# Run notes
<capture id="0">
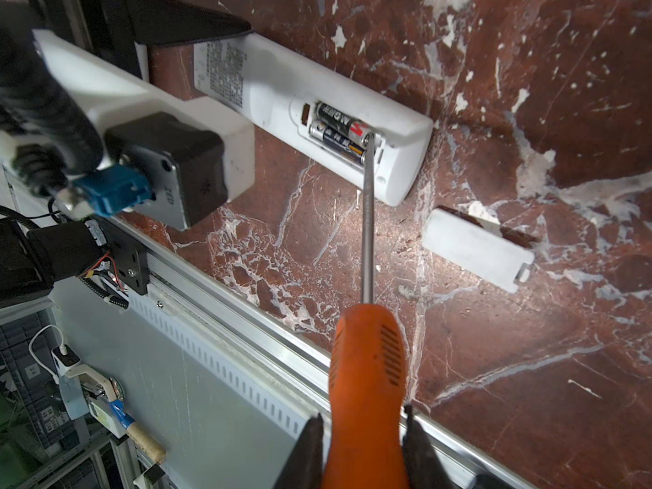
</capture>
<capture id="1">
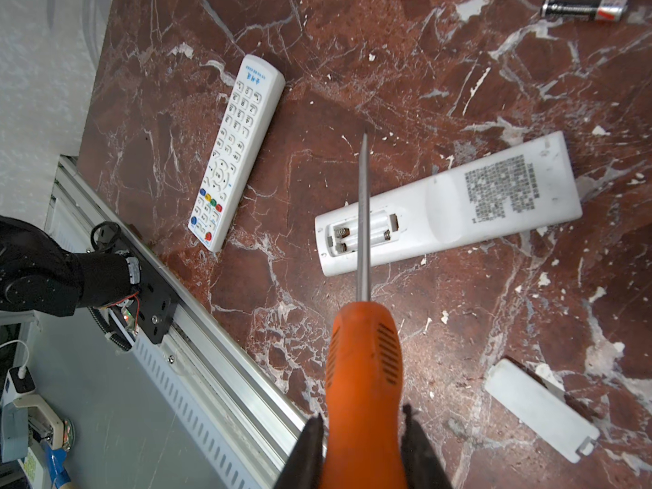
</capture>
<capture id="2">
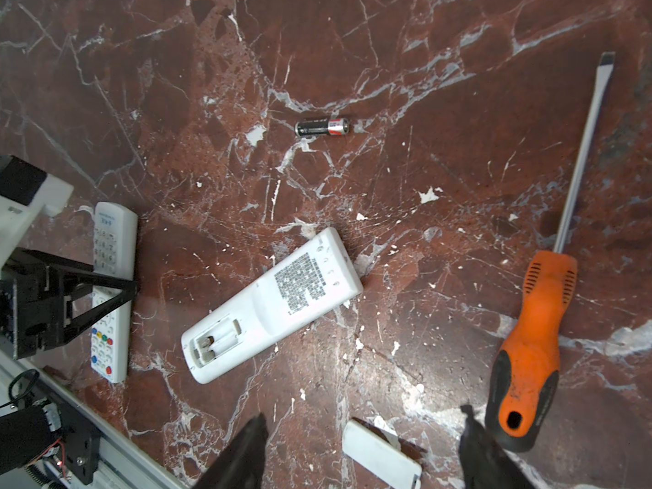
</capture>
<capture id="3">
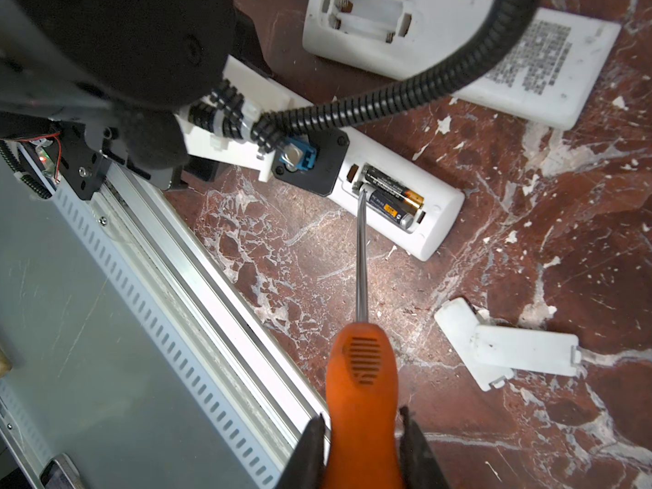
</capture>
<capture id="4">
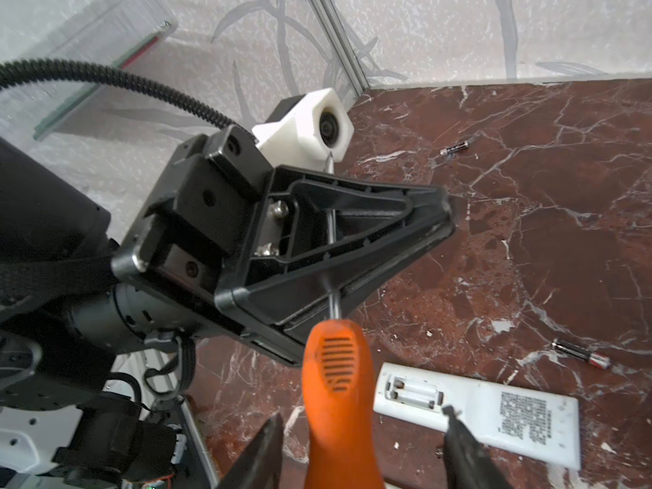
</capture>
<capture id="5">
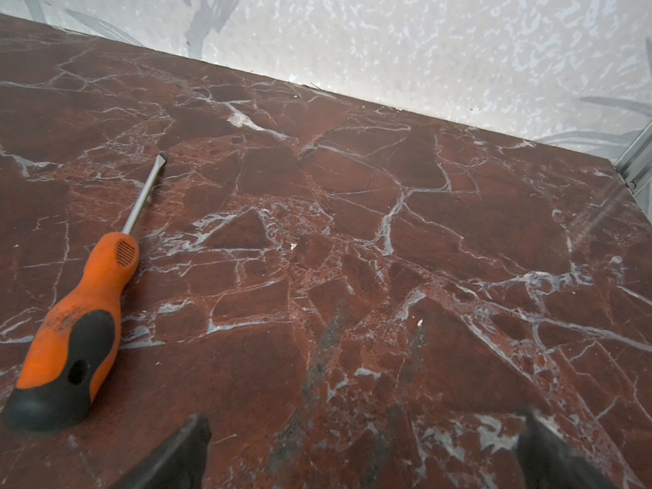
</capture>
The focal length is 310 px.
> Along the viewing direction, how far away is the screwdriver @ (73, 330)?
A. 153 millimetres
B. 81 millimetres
A
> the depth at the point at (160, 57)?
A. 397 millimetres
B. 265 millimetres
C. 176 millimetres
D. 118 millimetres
A
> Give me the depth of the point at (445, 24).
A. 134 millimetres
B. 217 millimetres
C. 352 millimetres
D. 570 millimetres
C
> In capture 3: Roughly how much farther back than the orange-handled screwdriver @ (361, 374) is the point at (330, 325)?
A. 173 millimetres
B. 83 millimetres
A
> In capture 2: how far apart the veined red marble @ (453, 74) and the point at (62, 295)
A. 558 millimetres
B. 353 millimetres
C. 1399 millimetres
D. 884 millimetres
B
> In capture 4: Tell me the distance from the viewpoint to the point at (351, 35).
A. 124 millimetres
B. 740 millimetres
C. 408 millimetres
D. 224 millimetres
B
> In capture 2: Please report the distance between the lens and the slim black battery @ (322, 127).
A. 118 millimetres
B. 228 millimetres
B
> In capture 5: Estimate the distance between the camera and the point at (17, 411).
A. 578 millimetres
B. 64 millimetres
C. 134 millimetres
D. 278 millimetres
C
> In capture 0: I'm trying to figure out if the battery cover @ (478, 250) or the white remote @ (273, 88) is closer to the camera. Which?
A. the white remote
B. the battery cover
B
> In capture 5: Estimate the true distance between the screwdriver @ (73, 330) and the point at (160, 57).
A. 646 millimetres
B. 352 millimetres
B
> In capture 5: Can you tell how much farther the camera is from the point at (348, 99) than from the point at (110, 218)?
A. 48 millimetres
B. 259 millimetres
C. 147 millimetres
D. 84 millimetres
C
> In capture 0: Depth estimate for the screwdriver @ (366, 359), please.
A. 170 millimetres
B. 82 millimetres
B
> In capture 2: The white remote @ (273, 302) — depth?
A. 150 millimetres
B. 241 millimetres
B
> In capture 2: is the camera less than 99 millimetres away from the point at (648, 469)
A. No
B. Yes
A
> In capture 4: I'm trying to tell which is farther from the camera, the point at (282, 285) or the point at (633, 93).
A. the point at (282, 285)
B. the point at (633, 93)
B
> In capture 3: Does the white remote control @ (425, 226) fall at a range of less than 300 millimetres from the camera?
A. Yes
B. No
A
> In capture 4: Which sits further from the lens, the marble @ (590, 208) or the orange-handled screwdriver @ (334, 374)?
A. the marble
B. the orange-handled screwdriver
A
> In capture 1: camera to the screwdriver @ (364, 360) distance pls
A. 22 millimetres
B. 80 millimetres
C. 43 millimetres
B
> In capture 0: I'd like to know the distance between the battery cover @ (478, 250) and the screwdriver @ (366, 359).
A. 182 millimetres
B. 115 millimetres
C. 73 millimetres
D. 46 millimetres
B
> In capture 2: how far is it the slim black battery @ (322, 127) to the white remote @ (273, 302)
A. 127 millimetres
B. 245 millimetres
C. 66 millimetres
A
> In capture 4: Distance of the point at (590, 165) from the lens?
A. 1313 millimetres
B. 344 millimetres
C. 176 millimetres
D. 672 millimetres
B
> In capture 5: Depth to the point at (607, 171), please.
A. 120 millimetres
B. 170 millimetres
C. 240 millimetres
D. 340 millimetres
D
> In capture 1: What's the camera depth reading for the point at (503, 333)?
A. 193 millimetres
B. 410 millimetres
A
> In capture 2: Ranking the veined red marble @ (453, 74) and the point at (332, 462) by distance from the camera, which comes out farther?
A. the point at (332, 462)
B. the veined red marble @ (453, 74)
A
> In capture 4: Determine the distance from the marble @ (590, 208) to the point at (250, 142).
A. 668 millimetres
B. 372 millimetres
B
